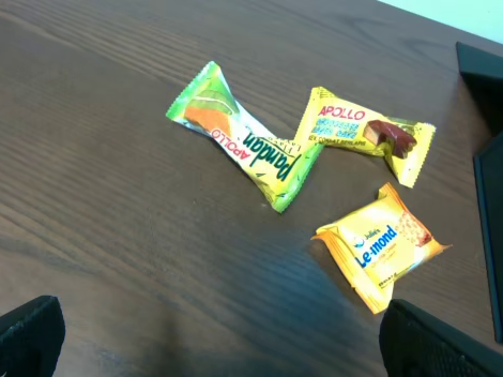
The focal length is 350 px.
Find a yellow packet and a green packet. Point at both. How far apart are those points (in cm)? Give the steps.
Yellow packet: pixel (380, 241), depth ≈ 21.9 cm
Green packet: pixel (275, 160), depth ≈ 24.0 cm
Gap in the image plane ≈ 8.3 cm
Depth gap = 24.0 − 21.9 = 2.1 cm
Straight-line distance = √(gap in the image plane² + depth gap²) = √(8.3² + 2.1²) = 8.6 cm
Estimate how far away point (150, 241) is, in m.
0.222
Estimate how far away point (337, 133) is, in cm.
28.4
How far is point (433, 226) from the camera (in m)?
0.268
